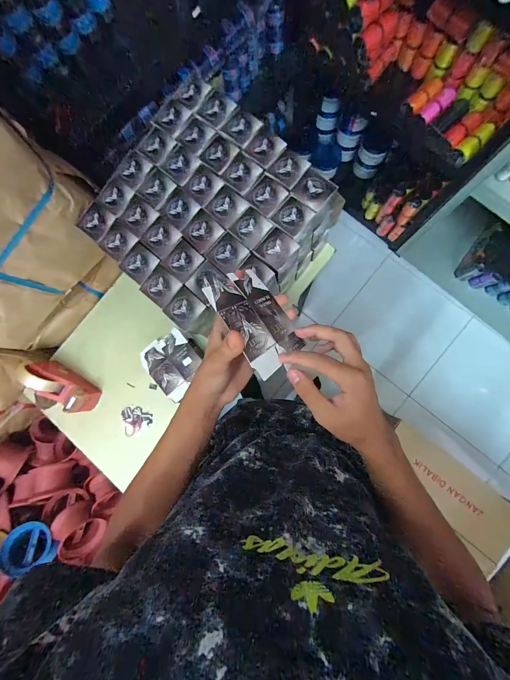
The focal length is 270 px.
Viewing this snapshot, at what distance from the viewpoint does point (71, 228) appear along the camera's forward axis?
0.514 meters

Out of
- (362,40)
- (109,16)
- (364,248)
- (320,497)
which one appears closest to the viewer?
(320,497)

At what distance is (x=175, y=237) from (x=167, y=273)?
0.066m

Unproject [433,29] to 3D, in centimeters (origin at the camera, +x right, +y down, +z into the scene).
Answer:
(51.1, -88.9, 77.3)

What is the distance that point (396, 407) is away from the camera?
135.8 cm

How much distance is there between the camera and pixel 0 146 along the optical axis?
0.362m

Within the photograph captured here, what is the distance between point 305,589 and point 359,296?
1.411 meters

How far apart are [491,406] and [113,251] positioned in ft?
6.686

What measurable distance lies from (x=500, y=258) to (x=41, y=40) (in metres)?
1.600

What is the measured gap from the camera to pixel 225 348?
0.936 feet

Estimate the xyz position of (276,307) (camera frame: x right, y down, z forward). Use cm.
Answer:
(2.9, -4.3, 36.3)

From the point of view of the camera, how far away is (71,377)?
661 millimetres

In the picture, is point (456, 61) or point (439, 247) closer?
point (456, 61)

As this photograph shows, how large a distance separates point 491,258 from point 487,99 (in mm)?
624

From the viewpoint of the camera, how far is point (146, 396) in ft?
2.234

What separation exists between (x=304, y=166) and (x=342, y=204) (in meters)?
0.917

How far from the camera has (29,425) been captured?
2.713ft

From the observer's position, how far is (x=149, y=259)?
0.488 metres

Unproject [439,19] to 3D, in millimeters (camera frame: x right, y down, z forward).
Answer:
(512, -890, 749)

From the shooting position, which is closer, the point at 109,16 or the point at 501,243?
the point at 109,16

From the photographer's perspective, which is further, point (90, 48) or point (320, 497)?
point (90, 48)

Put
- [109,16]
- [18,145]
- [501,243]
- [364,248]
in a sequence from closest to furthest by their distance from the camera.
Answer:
[18,145] < [109,16] < [501,243] < [364,248]

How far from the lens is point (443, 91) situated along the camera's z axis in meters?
0.815
